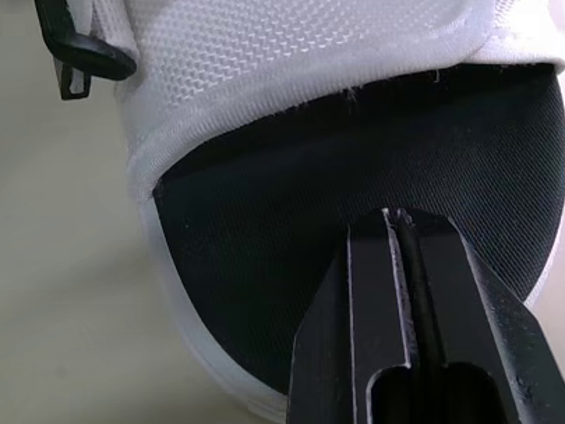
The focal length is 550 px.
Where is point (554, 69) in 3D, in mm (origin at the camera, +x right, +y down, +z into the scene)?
(60, -31, 112)

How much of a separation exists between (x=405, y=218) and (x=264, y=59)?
34mm

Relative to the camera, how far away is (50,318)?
0.409ft

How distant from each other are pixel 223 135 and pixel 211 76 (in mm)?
19

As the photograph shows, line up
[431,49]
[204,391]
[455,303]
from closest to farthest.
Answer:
[455,303], [431,49], [204,391]

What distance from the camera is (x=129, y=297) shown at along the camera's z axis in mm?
126

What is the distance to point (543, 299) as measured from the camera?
0.118 metres

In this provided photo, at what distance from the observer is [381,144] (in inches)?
4.19

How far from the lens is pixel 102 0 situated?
0.093 meters

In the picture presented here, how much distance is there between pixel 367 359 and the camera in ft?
0.198

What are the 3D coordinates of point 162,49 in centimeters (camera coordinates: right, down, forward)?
(-2.0, -2.7, 9.2)

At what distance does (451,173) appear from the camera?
0.346ft

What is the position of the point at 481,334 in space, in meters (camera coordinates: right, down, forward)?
(0.023, 0.014, 0.061)

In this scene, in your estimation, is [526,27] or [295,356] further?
[526,27]

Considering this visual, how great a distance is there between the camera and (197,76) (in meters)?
0.091

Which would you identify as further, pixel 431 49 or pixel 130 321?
pixel 130 321

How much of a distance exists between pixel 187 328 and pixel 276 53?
5.3cm

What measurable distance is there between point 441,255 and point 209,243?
0.046m

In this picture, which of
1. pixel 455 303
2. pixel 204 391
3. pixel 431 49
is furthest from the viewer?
pixel 204 391

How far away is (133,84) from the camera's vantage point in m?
0.097

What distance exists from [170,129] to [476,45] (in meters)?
0.055

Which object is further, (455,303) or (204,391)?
(204,391)

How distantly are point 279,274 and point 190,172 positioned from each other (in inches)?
1.02
